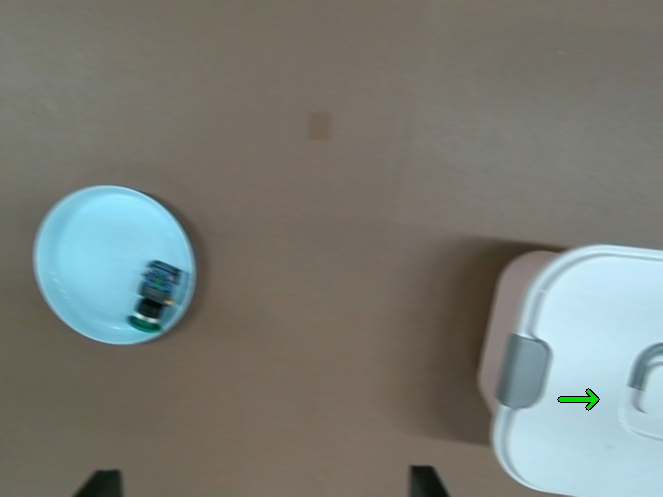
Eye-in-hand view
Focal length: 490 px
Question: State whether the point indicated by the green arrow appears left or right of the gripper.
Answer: right

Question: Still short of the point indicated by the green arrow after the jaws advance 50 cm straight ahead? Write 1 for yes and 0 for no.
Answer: 0

